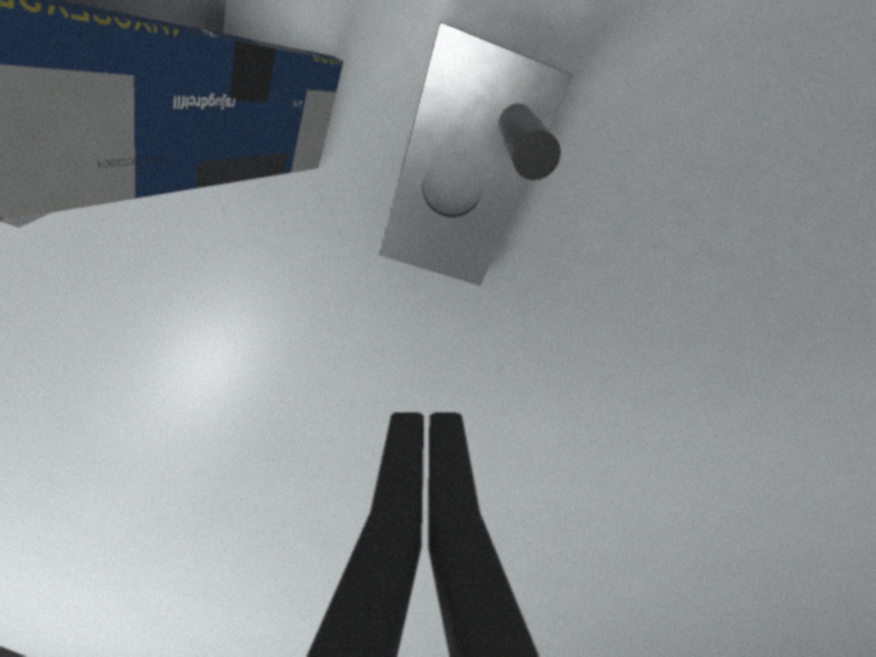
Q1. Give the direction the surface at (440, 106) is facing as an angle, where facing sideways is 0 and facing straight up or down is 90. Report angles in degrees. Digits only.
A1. 90

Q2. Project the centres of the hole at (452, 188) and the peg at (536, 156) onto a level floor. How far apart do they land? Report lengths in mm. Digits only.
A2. 44

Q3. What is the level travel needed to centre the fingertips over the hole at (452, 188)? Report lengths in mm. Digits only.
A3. 12

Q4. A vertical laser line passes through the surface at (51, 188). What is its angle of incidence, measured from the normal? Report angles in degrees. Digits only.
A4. 68

